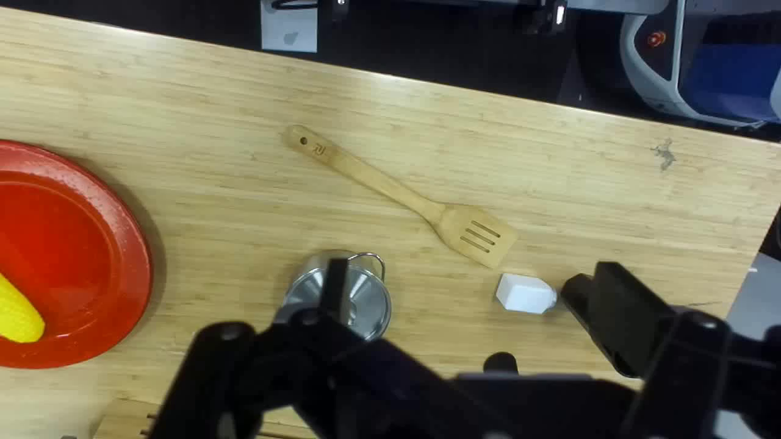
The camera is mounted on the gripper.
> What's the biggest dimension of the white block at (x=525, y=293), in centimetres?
7.5 centimetres
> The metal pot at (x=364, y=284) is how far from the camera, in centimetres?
48.4 centimetres
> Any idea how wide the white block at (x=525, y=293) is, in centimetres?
4.3 centimetres
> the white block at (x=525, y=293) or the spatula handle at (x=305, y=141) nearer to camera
the spatula handle
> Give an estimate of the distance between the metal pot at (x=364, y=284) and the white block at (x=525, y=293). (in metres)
0.210 metres
